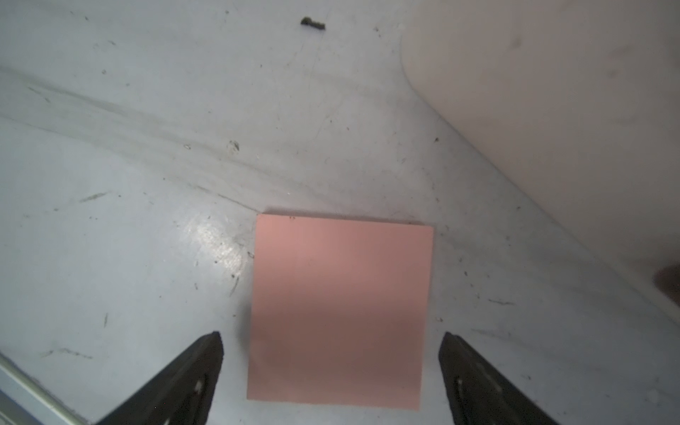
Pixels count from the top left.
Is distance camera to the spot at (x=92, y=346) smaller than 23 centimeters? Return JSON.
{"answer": true}

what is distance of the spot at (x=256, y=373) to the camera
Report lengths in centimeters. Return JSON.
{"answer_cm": 10.5}

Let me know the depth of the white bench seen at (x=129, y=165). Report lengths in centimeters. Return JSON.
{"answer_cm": 10.4}

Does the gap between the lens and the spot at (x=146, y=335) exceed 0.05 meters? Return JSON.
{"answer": true}

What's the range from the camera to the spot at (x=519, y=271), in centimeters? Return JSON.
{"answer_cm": 11.3}

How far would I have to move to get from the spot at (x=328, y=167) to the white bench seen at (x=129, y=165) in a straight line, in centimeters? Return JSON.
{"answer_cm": 8.7}

